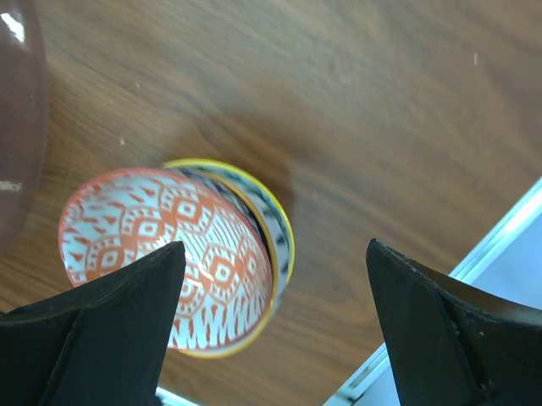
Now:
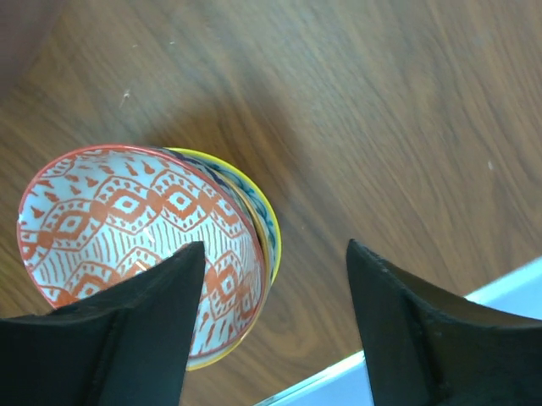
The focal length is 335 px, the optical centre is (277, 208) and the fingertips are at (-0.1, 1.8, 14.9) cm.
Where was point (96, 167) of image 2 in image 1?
[105, 204]
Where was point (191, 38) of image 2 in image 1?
[149, 73]
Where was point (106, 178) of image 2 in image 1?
[120, 212]
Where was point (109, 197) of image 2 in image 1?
[132, 227]
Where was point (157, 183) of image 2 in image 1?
[162, 202]
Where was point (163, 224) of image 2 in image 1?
[184, 235]
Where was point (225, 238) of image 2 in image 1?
[236, 227]
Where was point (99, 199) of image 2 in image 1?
[124, 232]
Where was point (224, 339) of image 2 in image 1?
[252, 321]
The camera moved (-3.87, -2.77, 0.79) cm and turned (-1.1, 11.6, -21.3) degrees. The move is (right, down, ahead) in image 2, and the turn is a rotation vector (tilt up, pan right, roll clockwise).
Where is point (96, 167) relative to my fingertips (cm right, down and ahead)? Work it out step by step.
Same point in image 1: (105, 204)
Lens distortion: small
Corrected for the turn = (105, 204) rotated by (1.1, -11.6, 21.3) degrees = (26, 112)
Shift in x = 26 - 96 = -70 px
Pixels from centre = 26 - 277 = -251 px
Depth = (focal length * move right - pixels from centre * move ahead) / shift = (335 * (-3.87) - (-251) * 0.79) / (-70) = (-1296.45 - (-198.29)) / (-70) = -1098.16 / (-70) = 15.7 cm
Right of the camera = (x - centre x) * depth / focal length = (96 - 277) * 15.7 / 335 = -8.5 cm
Down from the camera = (y - centre y) * depth / focal length = (167 - 208) * 15.7 / 335 = -1.9 cm
From the fingertips = (right, down, depth) - fingertips = (-8.5, -1.9, 15.7) - (-0.1, 1.8, 14.9) = (-8.4, -3.7, 0.8) cm
Is that point where the fingertips would close? no
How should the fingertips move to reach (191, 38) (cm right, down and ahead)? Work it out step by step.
Same point in image 1: (149, 73)
Lens distortion: small
Corrected for the turn = (149, 73) rotated by (1.1, -11.6, 21.3) degrees = (132, -1)
Shift in x = 132 - 191 = -59 px
Pixels from centre = 132 - 277 = -145 px
Depth = (focal length * move right - pixels from centre * move ahead) / shift = (335 * (-3.87) - (-145) * 0.79) / (-59) = (-1296.45 - (-114.55)) / (-59) = -1181.9 / (-59) = 20.0 cm
Right of the camera ~ -5.2 cm
Down from the camera ~ -10.3 cm
From the fingertips = (right, down, depth) - fingertips = (-5.2, -10.3, 20.0) - (-0.1, 1.8, 14.9) = (-5.1, -12.1, 5.1) cm
Is that point where the fingertips would close? no
